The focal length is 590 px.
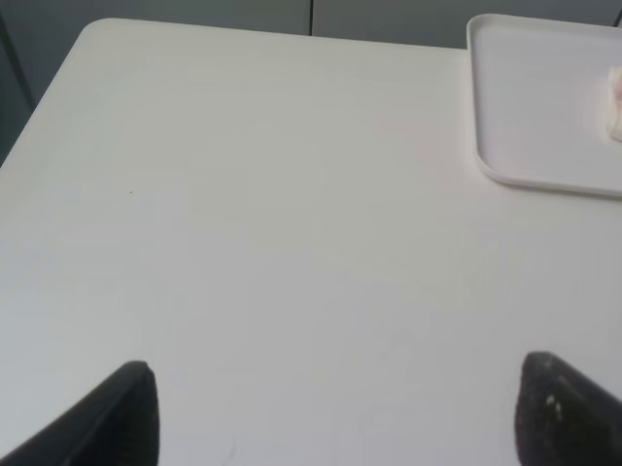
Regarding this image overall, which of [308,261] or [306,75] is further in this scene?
[306,75]

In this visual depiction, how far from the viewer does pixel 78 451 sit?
0.078 meters

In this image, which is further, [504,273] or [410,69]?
[410,69]

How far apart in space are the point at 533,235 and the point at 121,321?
33.0 centimetres

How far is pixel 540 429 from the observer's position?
0.325 ft

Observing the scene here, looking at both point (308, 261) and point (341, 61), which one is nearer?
point (308, 261)

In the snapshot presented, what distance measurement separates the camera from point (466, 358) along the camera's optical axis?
41.3 centimetres

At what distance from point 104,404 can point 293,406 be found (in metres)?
0.305

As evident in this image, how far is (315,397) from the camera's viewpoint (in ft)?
1.269

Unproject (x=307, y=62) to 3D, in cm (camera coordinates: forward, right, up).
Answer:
(62.2, -0.3, 17.6)

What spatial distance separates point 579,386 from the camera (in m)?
0.093

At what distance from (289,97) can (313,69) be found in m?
0.054

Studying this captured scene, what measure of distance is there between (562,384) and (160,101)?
52.7 centimetres

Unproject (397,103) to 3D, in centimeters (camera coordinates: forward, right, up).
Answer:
(59.0, 8.7, 12.6)

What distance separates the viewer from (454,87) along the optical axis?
612 mm

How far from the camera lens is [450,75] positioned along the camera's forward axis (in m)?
0.625

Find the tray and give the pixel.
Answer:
[544,108]

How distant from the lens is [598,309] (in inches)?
17.62
